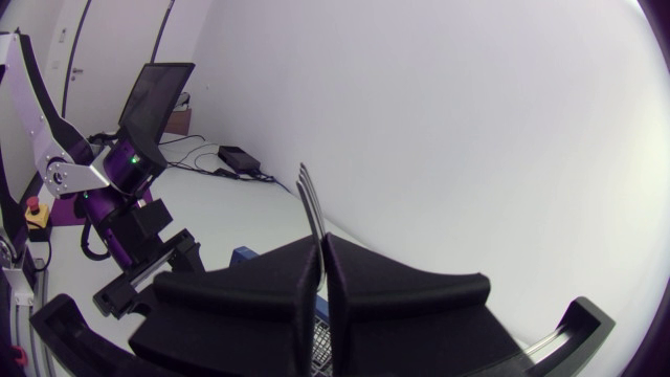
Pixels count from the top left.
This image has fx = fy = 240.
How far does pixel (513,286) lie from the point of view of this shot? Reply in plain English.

That's 45.6 centimeters.

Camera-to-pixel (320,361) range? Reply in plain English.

21.6 centimeters from the camera.

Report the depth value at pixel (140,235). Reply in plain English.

Its depth is about 15.6 centimeters.

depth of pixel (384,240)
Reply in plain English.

It's roughly 73.1 centimeters from the lens.

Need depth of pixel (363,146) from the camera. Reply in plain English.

Its depth is about 77.8 centimeters.

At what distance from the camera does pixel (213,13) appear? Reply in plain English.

Looks like 180.0 centimeters.

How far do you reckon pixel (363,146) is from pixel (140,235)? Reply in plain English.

About 70.2 centimeters apart.

